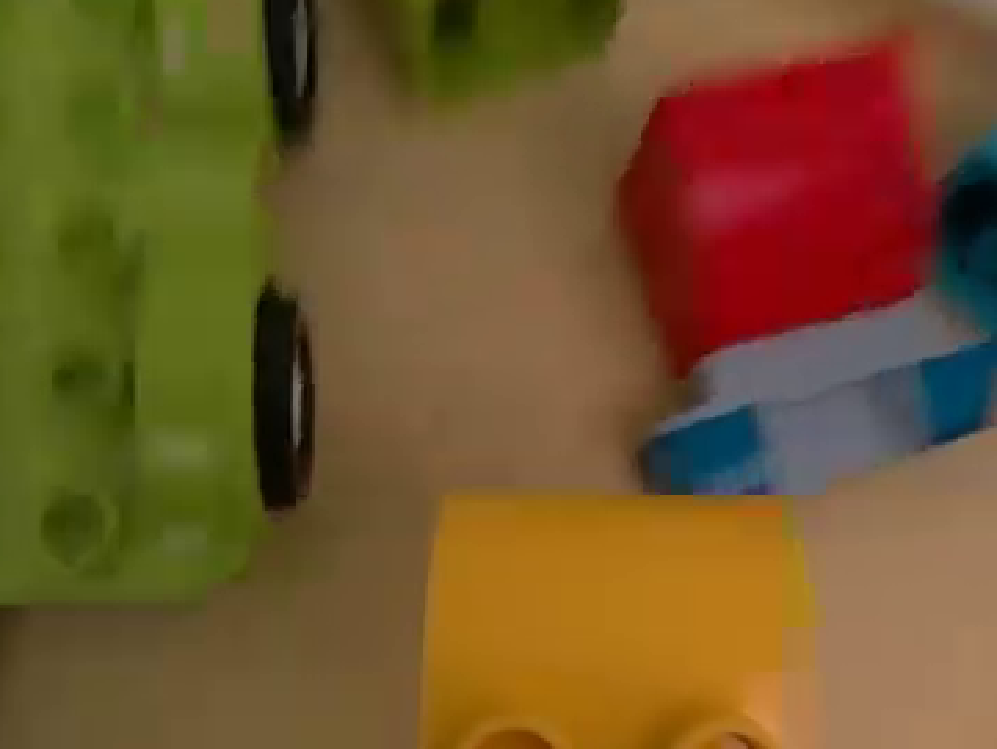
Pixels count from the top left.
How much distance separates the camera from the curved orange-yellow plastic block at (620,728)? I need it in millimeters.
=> 85 millimeters
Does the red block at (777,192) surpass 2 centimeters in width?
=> yes
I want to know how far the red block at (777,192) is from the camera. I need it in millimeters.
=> 122 millimeters
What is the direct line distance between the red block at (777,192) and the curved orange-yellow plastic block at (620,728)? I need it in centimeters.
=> 6.7 centimeters
